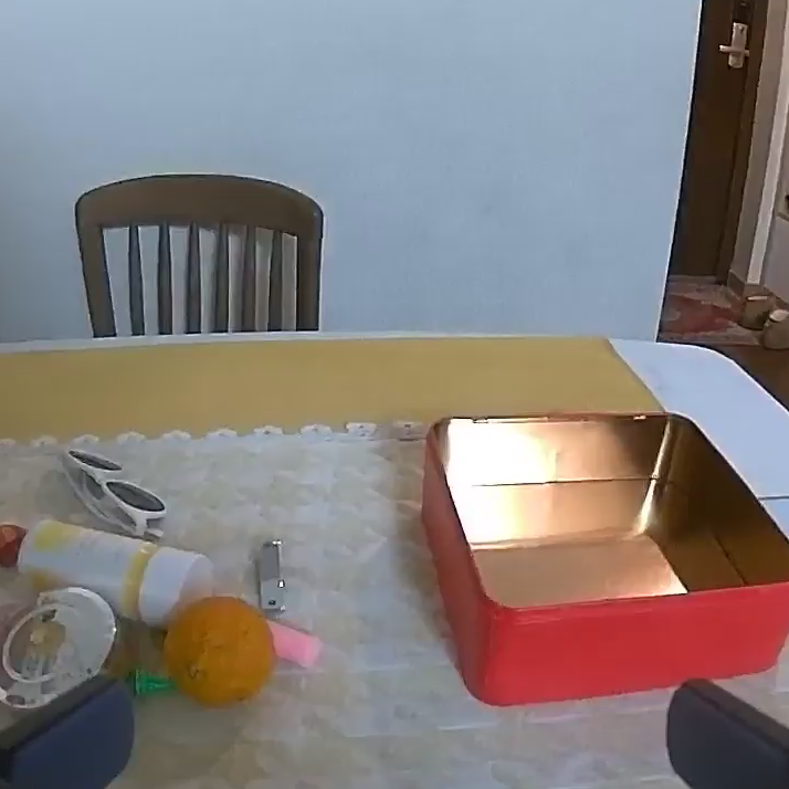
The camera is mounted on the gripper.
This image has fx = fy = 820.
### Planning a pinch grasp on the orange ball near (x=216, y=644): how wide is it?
approx. 5.1 cm

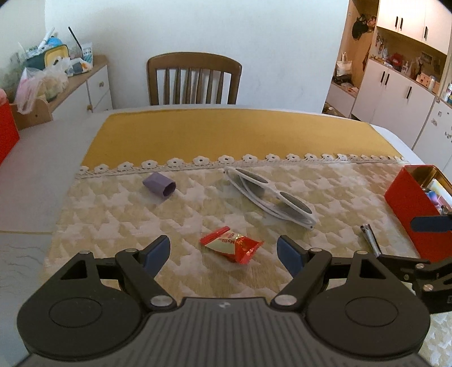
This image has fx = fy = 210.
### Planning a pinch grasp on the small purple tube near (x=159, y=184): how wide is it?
approx. 2.2 cm

